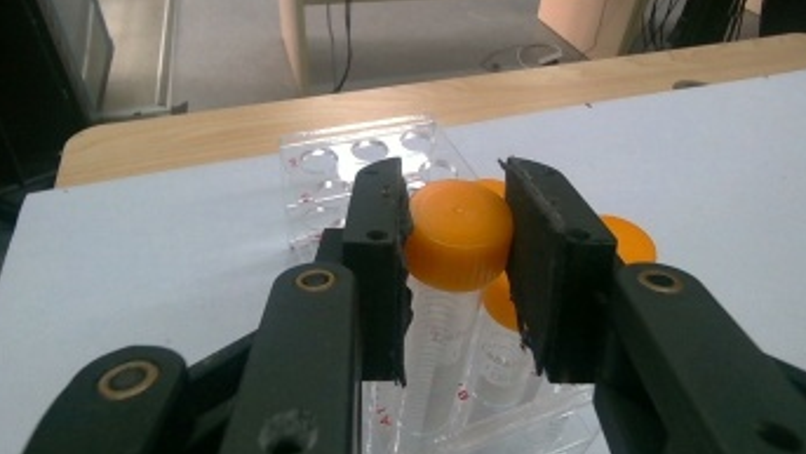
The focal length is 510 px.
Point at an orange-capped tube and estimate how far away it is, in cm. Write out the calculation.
Pixel: (461, 217)
Edge pixels: (415, 231), (509, 241)
Span in the image = √((509 - 415)² + (241 - 231)²) = 95 px
Actual span ≈ 1.8 cm
Depth = focal length × actual span / span in the image = 510 × 1.8 / 95 = 9.7 cm
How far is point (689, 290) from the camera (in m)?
0.069
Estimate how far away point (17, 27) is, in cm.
108.5
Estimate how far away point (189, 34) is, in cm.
206.4
